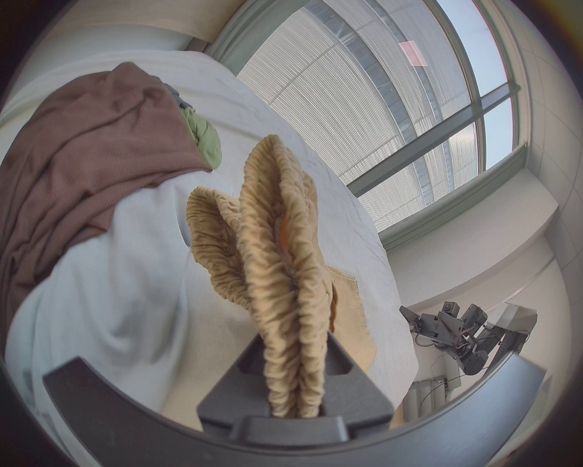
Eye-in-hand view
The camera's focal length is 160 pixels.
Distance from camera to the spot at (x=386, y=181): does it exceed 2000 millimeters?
no

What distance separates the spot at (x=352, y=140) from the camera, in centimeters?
110.7 centimeters

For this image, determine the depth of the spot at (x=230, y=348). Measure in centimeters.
14.4 centimeters

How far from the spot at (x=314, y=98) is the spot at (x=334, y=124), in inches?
9.8 inches

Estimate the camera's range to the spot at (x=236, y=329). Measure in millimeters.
162 millimeters

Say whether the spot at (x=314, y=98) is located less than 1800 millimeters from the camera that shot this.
yes

